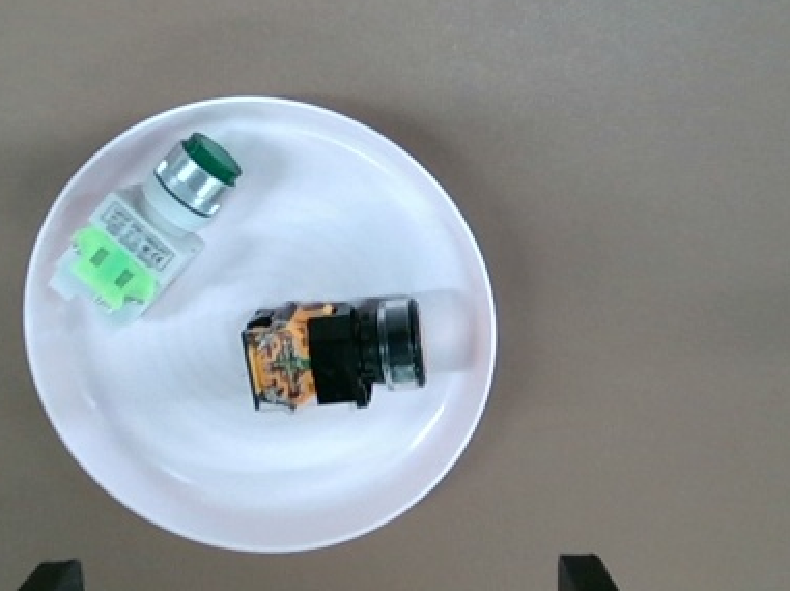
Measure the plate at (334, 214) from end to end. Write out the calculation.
Real size ≈ 18.3 cm
Opposite edges: (25, 324), (494, 324)
Apparent size = 494 - 25 = 469 px
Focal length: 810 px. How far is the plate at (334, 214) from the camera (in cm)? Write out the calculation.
Depth = focal length × real size / apparent size = 810 × 18.3 / 469 = 31.6 cm
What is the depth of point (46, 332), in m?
0.318
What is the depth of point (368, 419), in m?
0.333
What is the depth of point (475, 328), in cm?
31.5
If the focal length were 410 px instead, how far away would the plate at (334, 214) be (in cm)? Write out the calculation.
Depth = focal length × real size / apparent size = 410 × 18.3 / 469 = 16.0 cm
